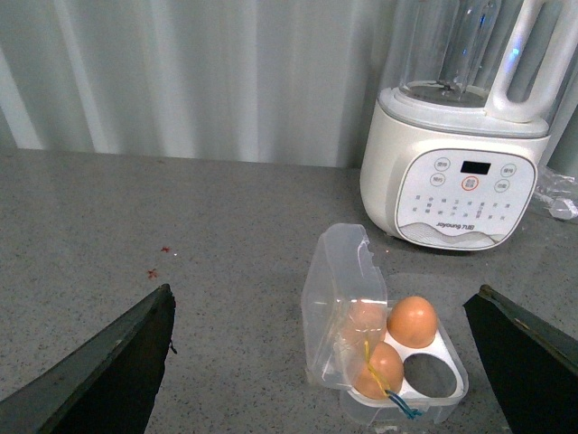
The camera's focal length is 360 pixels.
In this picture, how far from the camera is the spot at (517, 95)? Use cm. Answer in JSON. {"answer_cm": 39.7}
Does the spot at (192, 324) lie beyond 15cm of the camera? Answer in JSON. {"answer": true}
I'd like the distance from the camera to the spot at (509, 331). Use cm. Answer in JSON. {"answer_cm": 8.3}
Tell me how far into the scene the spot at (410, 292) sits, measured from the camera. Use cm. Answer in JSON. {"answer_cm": 41.1}
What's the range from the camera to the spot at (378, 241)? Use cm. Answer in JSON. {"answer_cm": 49.4}
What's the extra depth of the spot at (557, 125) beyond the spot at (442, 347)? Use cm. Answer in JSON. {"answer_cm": 27.2}
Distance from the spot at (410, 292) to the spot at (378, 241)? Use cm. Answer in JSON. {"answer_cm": 10.0}
